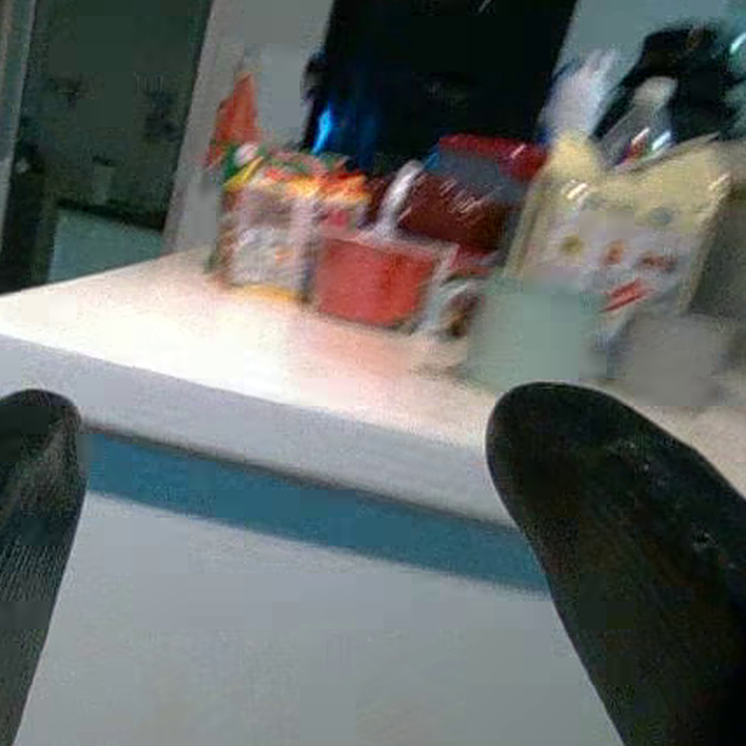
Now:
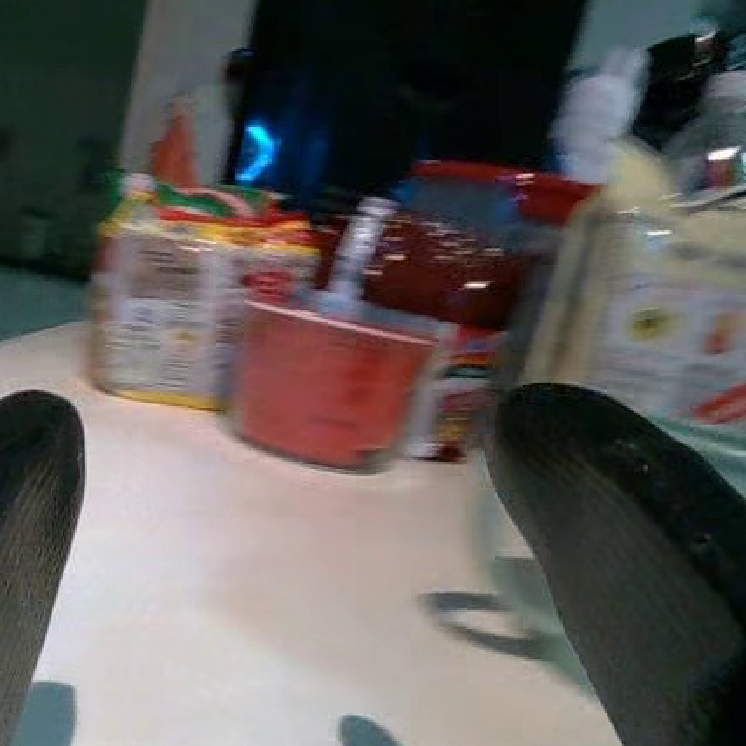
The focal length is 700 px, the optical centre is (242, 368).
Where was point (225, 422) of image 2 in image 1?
[308, 305]
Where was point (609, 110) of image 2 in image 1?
[585, 98]
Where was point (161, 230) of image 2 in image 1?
[266, 185]
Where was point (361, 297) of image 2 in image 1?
[397, 229]
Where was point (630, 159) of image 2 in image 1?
[569, 141]
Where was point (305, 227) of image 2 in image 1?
[361, 180]
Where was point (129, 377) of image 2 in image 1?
[248, 277]
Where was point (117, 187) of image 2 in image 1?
[236, 157]
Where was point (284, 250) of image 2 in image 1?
[347, 196]
